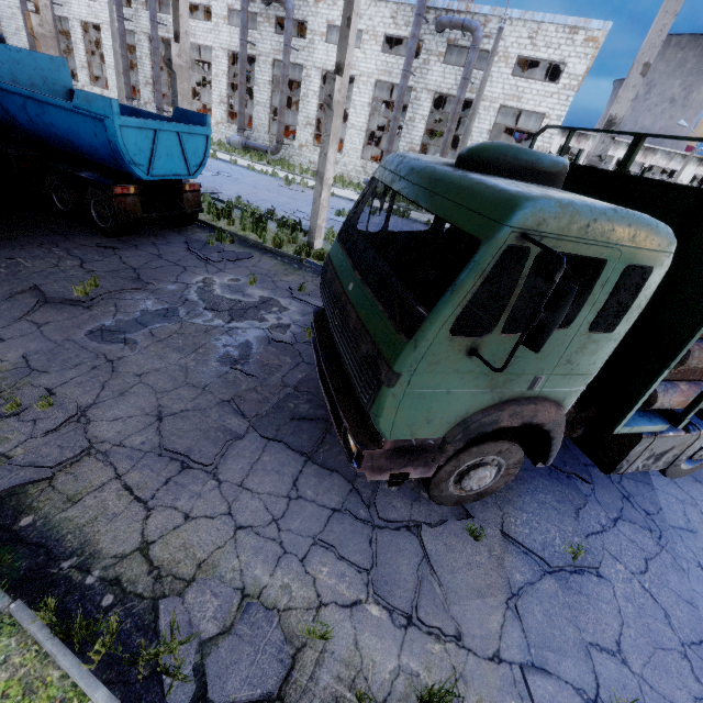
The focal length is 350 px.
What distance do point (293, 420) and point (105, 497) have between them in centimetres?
236

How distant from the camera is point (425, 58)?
23.5m

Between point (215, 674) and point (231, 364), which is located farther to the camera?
point (231, 364)

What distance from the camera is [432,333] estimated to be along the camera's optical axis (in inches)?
107

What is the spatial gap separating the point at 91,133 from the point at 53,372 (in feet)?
21.5

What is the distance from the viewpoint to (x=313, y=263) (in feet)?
35.5

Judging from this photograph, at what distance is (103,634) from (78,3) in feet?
170

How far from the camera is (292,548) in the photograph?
12.3 ft

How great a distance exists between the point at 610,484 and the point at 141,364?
7.68 m

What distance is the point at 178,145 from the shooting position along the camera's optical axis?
922 centimetres

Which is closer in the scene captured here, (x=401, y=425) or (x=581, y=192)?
(x=401, y=425)

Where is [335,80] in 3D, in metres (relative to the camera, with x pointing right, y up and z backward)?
(-0.43, 7.36, -9.55)

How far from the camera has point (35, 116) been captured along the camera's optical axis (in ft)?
29.1

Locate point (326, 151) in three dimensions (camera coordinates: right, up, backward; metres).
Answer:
(-0.74, 6.04, -10.59)

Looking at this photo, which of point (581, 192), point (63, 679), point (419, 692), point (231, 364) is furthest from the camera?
point (231, 364)

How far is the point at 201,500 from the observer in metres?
3.97

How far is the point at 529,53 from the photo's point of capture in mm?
21234

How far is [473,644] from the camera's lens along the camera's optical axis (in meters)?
3.35

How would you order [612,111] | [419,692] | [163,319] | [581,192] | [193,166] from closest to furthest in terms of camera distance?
[419,692]
[581,192]
[163,319]
[612,111]
[193,166]

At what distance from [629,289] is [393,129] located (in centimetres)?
2646

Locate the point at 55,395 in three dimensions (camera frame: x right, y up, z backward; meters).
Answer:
(-3.92, -0.59, -4.65)

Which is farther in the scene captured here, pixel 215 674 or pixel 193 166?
pixel 193 166

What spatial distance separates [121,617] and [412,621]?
260 centimetres
